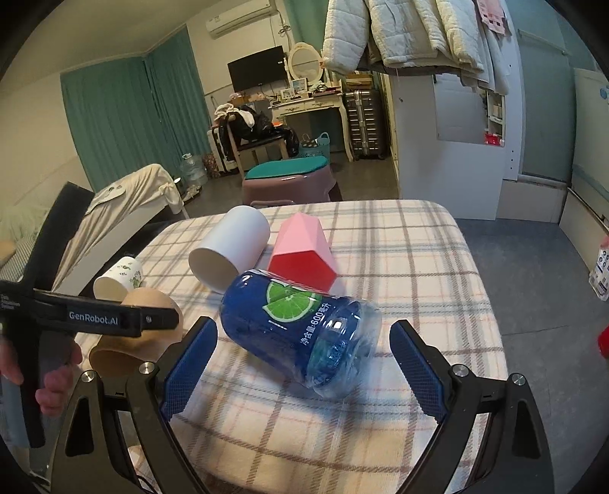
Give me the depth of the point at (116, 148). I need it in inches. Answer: I'd say 85.2 inches.
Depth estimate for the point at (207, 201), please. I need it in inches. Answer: The camera is 84.8 inches from the point at (207, 201).
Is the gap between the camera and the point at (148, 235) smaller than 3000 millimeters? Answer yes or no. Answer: yes
